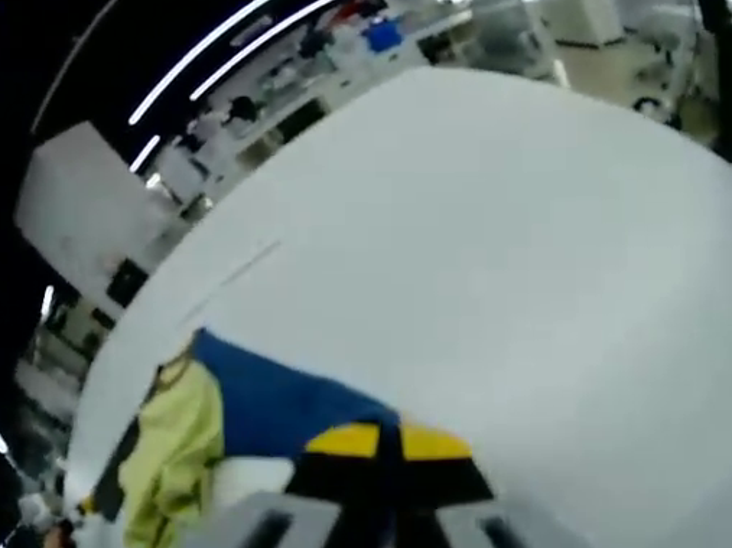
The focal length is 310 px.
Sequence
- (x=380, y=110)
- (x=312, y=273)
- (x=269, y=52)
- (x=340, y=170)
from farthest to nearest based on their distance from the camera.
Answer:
(x=269, y=52), (x=380, y=110), (x=340, y=170), (x=312, y=273)

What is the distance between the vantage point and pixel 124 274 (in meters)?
2.07

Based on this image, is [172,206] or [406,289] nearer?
[406,289]

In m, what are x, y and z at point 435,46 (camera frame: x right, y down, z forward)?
(0.633, -2.227, 2.286)

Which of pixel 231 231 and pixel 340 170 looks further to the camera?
pixel 231 231

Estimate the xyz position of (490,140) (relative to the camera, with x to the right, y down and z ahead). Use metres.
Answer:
(0.133, -0.147, 0.287)

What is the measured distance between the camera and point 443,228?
0.24 meters

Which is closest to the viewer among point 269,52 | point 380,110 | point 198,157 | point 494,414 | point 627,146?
point 494,414

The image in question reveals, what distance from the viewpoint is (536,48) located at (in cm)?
129.5

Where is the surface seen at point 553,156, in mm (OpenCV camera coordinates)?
(166, -108, 219)

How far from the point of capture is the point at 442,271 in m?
0.21

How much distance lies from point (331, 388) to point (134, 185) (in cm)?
357.5

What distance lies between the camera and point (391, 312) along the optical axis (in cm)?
21.6

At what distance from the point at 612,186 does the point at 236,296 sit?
0.44 meters

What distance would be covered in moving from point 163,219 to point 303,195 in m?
2.46

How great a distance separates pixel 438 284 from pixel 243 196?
0.73 meters

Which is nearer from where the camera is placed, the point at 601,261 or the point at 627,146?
the point at 601,261

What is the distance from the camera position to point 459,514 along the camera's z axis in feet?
0.18

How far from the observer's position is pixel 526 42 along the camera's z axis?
128.2cm

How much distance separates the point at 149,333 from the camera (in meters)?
0.59

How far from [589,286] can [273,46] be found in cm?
711.5

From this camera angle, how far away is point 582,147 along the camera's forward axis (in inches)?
8.02

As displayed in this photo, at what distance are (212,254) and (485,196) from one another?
56.7cm
